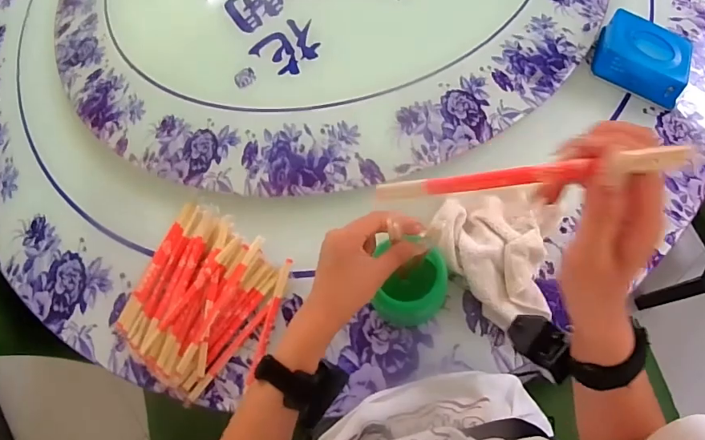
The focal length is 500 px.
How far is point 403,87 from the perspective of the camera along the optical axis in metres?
0.695

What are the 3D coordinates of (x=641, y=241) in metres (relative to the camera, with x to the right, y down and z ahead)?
(0.152, 0.013, 0.230)

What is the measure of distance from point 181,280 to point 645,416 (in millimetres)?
572

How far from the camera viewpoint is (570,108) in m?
0.673

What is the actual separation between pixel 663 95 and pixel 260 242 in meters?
0.655

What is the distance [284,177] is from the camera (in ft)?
2.224

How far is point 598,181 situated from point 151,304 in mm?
605

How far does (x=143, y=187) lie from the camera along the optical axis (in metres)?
0.708

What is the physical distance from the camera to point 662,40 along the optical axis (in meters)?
0.629

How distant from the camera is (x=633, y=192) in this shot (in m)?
0.220

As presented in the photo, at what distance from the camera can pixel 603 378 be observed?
306mm

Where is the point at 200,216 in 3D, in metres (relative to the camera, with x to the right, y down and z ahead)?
(-0.215, -0.003, 0.675)

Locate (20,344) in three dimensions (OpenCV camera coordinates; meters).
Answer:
(-0.597, 0.226, 0.715)

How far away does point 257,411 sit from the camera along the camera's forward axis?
1.300ft

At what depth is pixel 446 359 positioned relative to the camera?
0.604 m

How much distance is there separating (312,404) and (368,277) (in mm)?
138
